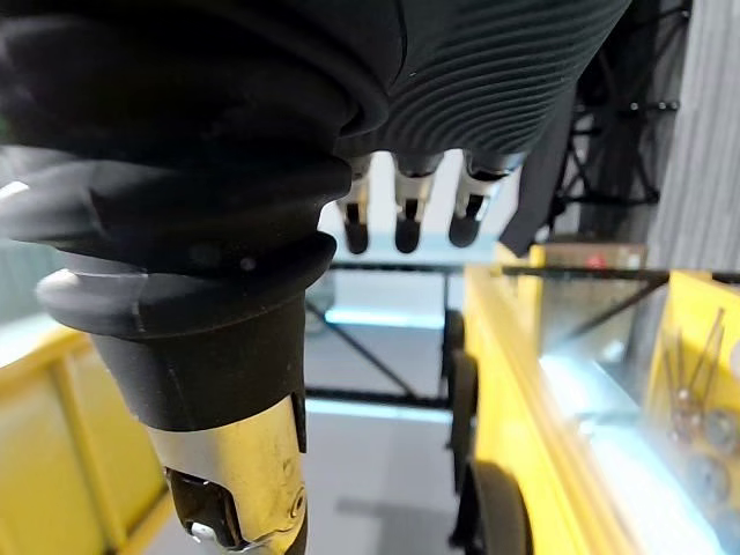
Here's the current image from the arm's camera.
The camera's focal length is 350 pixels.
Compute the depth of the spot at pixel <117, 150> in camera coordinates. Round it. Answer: Depth: 5 centimetres.
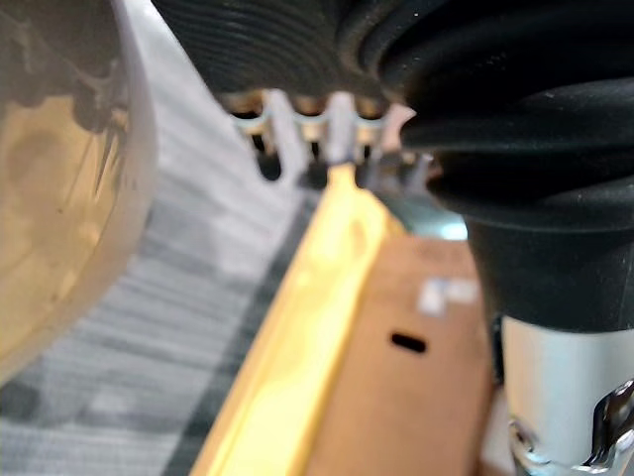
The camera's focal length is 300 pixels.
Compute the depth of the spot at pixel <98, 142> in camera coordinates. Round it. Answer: Depth: 13 centimetres.
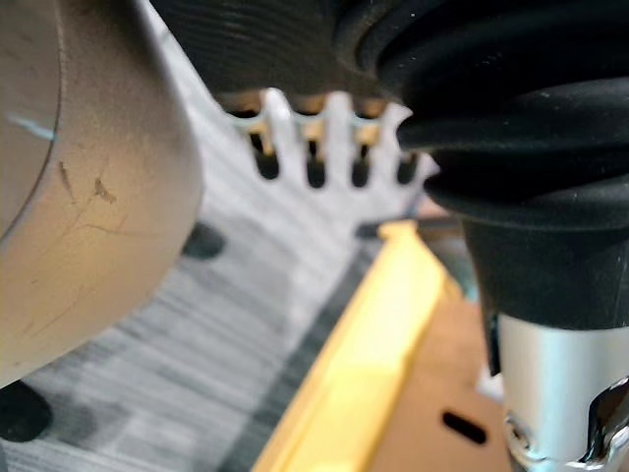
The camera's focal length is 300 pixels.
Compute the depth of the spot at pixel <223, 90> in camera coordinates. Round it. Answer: Depth: 10 centimetres.
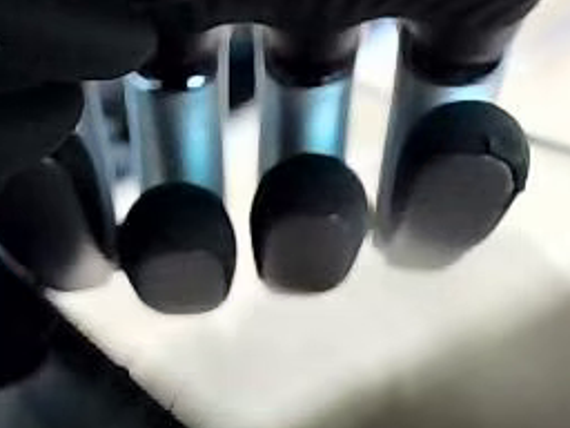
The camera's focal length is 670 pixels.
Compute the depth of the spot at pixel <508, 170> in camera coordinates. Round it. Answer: Depth: 11 centimetres.
